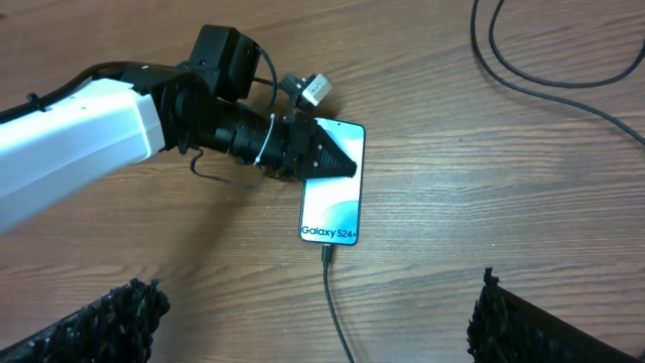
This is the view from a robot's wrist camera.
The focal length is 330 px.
Could you estimate how far the spot at <502, 277> is from the camera? Use a full sentence.
Along the camera's viewing axis, the spot at <502, 277> is 366 millimeters out.
dist the spot at <582, 182> to the spot at <594, 303>? Use a full sentence.
A string stretched from the spot at <582, 182> to the spot at <594, 303> would measure 129 millimeters.
What depth does the camera see the spot at <296, 104> at? Use a full sentence.
In camera coordinates, the spot at <296, 104> has a depth of 401 millimeters.
If you stretched a string from the spot at <502, 277> straight to the spot at <411, 139>, how long would it be? Use a full sentence.
The vector from the spot at <502, 277> to the spot at <411, 139> has a length of 193 millimeters.
